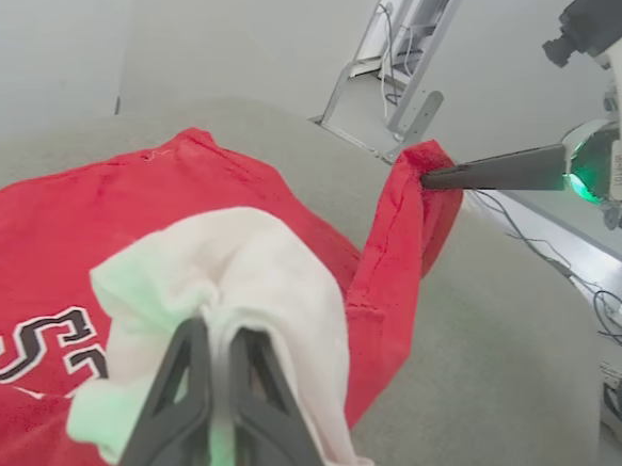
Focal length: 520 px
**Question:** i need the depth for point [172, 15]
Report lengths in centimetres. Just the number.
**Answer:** 85.5

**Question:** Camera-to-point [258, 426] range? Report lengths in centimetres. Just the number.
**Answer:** 7.4

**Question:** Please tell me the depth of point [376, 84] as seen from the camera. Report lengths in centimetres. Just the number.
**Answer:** 237.2

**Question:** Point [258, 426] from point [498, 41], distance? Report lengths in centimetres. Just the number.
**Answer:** 172.5

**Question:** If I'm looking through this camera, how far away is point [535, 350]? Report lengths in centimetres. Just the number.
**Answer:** 45.0

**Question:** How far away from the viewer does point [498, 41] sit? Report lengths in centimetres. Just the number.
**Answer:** 161.7

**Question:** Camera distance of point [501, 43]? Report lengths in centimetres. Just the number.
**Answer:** 161.4

